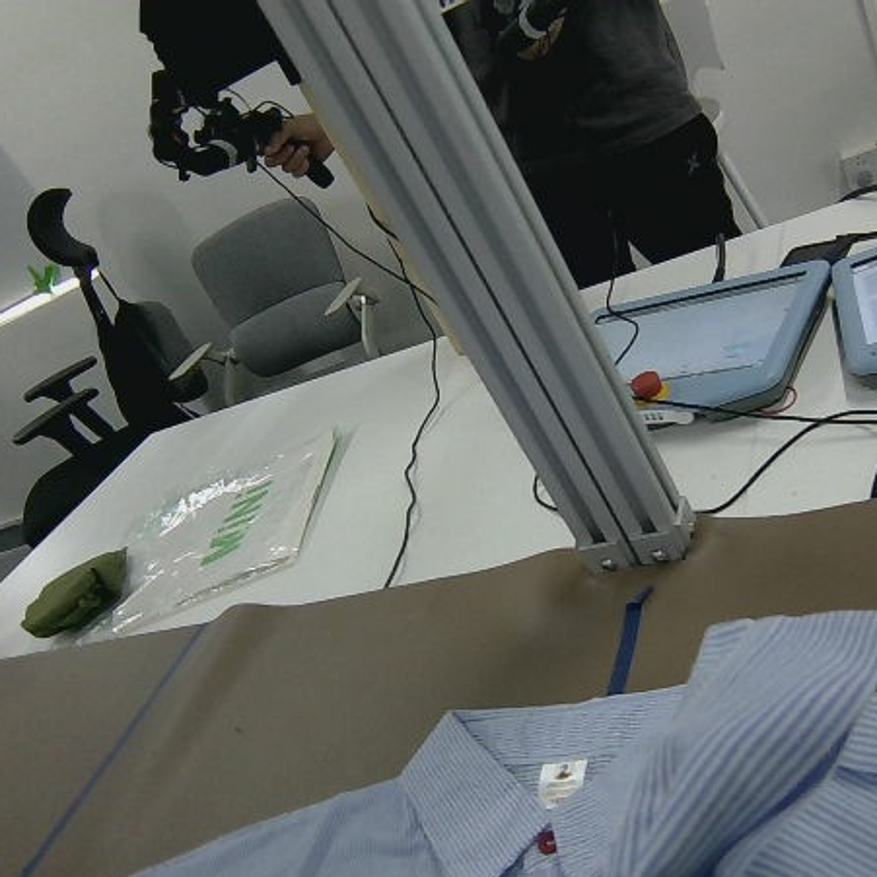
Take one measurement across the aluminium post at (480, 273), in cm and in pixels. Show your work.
Physical size ≈ 6.5 cm
Opposite edges: (434, 298), (551, 236)
Size in the image = √((551 - 434)² + (298 - 236)²) = 132 px
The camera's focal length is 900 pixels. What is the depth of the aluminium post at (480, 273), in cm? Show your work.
Depth = focal length × physical size / size in the image = 900 × 6.5 / 132 = 44.3 cm
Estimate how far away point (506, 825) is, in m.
0.430
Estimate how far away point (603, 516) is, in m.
0.513
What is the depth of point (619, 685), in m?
0.468
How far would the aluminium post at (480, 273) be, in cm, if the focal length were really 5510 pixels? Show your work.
Depth = focal length × physical size / size in the image = 5510 × 6.5 / 132 = 271.3 cm
